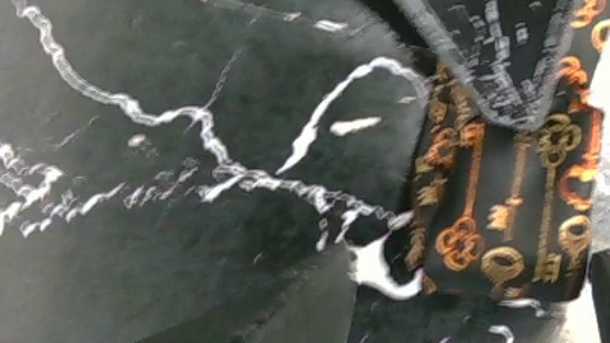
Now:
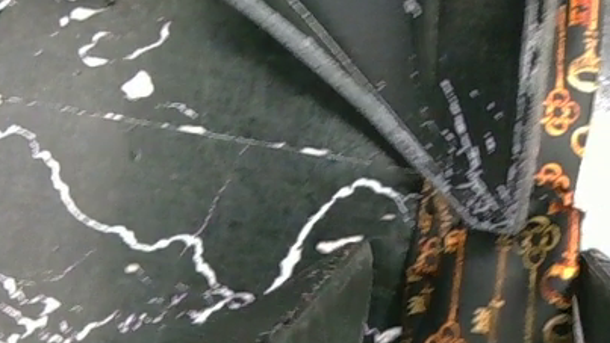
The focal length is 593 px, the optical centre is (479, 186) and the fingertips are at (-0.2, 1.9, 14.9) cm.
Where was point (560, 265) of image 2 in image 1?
[580, 167]
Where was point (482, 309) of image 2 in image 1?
[498, 206]
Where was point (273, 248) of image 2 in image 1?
[286, 126]
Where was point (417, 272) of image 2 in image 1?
[428, 162]
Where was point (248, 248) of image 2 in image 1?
[261, 125]
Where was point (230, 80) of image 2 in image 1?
out of view
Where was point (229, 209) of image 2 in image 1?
[239, 82]
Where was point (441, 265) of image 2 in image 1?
[456, 158]
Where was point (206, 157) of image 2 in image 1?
[214, 25]
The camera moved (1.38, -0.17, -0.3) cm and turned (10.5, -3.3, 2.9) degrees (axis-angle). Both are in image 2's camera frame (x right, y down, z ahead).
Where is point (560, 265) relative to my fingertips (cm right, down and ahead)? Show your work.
In image 1: (580, 167)
Lens distortion: small
Without the rotation = (580, 167) rotated by (-10.5, 3.3, -2.9) degrees = (619, 271)
Disparity in x = 619 - 560 = 59 px
Pixels from centre = 619 - 479 = 140 px
Depth = (focal length * move right - pixels from centre * move ahead) / disparity = (593 * 1.38 - 140 * (-0.3)) / 59 = (818.34 - (-42)) / 59 = 860.34 / 59 = 14.6 cm
Right of the camera = (x - centre x) * depth / focal length = (560 - 479) * 14.6 / 593 = 2.0 cm
Down from the camera = (y - centre y) * depth / focal length = (265 - 186) * 14.6 / 593 = 1.9 cm
Offset = (right, down, depth) - fingertips = (2.0, 1.9, 14.6) - (-0.2, 1.9, 14.9) = (2.2, 0.0, -0.3) cm
Is that point where the fingertips would close? maybe
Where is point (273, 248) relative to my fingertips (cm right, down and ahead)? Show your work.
In image 1: (286, 126)
Lens distortion: small
Without the rotation = (286, 126) rotated by (-10.5, 3.3, -2.9) degrees = (323, 244)
Disparity in x = 323 - 273 = 50 px
Pixels from centre = 323 - 479 = -156 px
Depth = (focal length * move right - pixels from centre * move ahead) / disparity = (593 * 1.38 - (-156) * (-0.3)) / 50 = (818.34 - 46.8) / 50 = 771.54 / 50 = 15.4 cm
Right of the camera = (x - centre x) * depth / focal length = (273 - 479) * 15.4 / 593 = -5.3 cm
Down from the camera = (y - centre y) * depth / focal length = (248 - 186) * 15.4 / 593 = 1.6 cm
Offset = (right, down, depth) - fingertips = (-5.3, 1.6, 15.4) - (-0.2, 1.9, 14.9) = (-5.1, -0.3, 0.5) cm
Is that point where the fingertips would close? no
